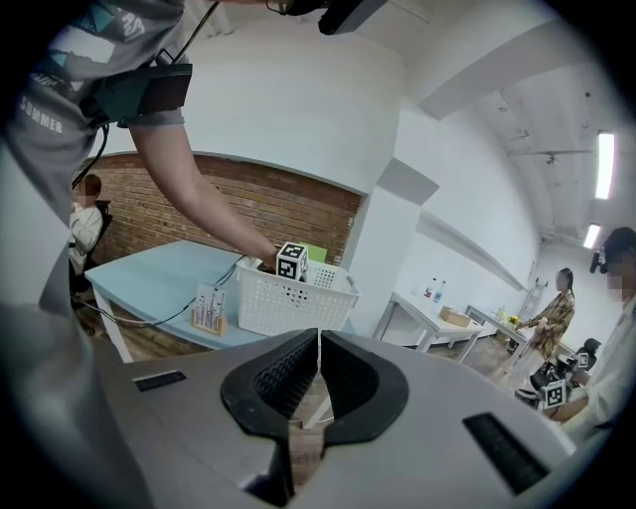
range to the spot at pixel <364, 303> = 1089 mm.
the spot at pixel <206, 278> z-depth = 611 mm.
depth reading for the spot at pixel <422, 207> = 991 mm.
range offset the spot at pixel <453, 288> behind the spot at pixel <320, 192> = 408 mm.
direct distance the spot at pixel <453, 288>–the brick wall at <249, 214> = 2302 mm.
spatial distance the spot at pixel <194, 233> to the spot at pixel <364, 303> = 1438 mm.
